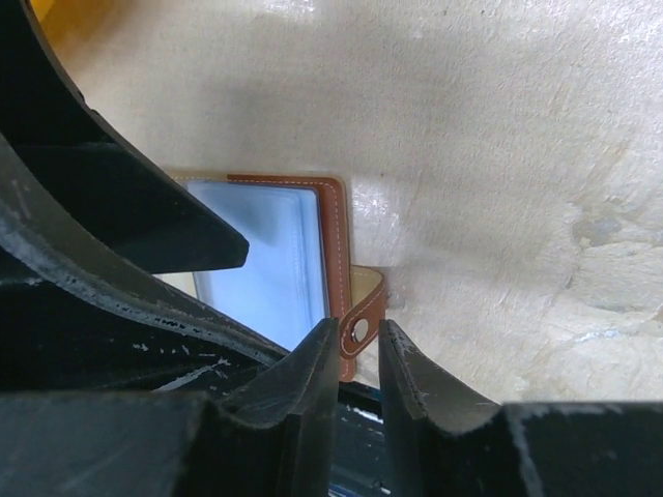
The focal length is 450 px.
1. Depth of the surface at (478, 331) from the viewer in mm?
around 190 mm
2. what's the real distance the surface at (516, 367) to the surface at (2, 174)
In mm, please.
around 186 mm
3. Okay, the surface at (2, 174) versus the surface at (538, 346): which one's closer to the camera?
the surface at (2, 174)
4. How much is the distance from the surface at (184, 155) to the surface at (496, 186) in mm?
around 149 mm
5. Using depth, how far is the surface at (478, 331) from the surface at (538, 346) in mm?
around 25 mm
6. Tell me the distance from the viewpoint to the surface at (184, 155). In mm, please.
around 226 mm
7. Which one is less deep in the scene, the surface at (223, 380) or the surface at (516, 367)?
the surface at (223, 380)
